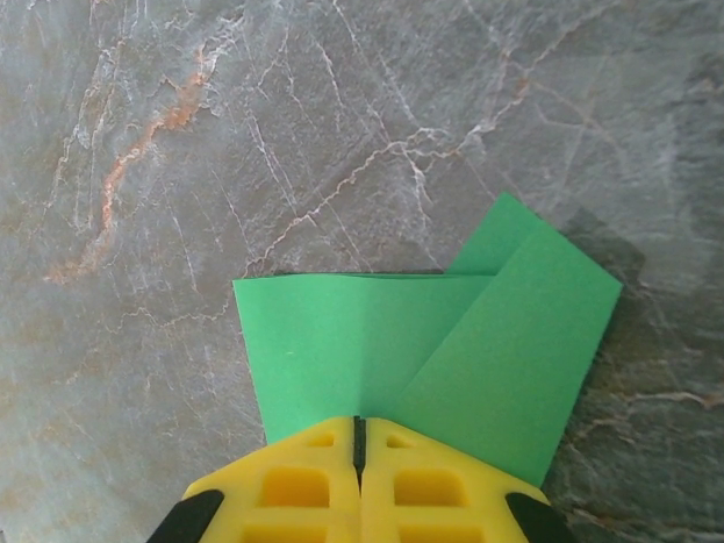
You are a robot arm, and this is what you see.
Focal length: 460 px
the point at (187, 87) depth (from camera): 11 centimeters
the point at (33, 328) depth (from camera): 26 centimeters
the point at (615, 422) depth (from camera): 6 centimeters
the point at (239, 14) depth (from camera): 9 centimeters
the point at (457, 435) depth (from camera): 8 centimeters
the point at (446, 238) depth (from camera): 7 centimeters
